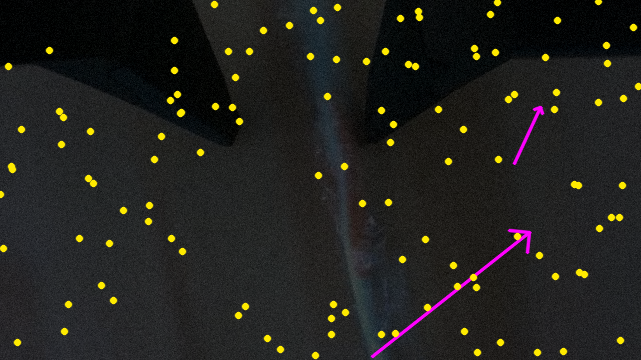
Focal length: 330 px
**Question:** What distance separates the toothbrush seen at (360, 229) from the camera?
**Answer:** About 9.4 cm.

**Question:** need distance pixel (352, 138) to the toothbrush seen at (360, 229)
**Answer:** About 2.6 cm.

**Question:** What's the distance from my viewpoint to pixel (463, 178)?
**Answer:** About 9.4 cm.

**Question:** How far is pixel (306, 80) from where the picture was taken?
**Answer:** About 9.5 cm.

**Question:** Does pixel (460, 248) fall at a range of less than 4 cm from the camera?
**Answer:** Nope.

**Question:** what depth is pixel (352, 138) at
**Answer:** About 9.5 cm.

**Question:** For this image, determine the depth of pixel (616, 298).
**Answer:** About 9.2 cm.

